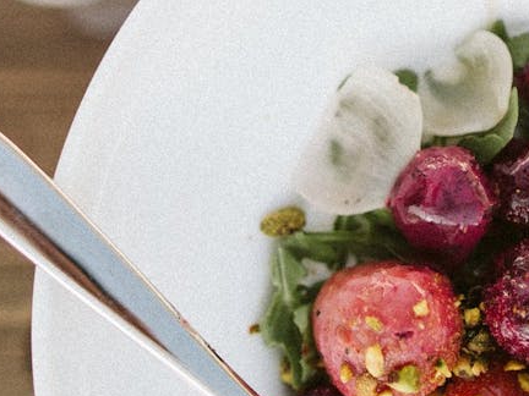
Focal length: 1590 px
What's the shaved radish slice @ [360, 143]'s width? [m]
0.023 m
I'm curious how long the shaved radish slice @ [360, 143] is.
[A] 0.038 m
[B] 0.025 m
A
